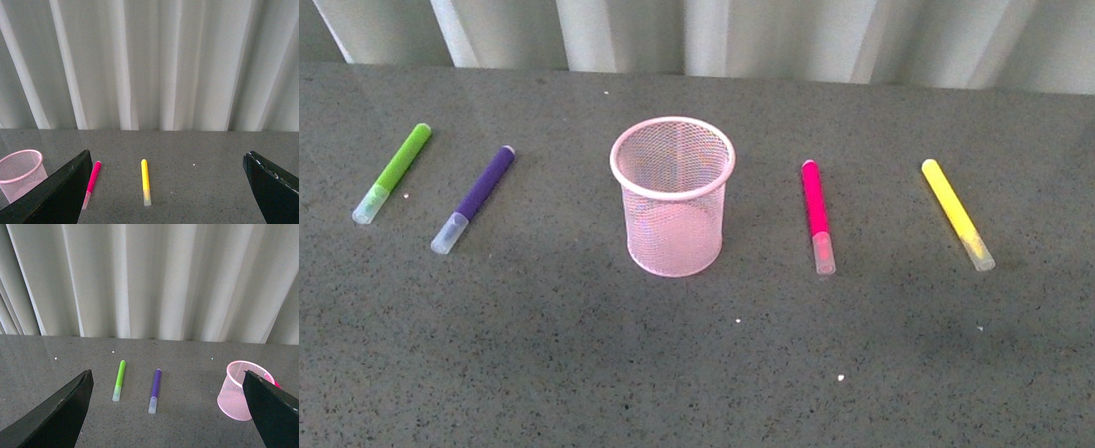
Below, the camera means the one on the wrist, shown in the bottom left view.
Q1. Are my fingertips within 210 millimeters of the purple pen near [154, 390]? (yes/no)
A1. No.

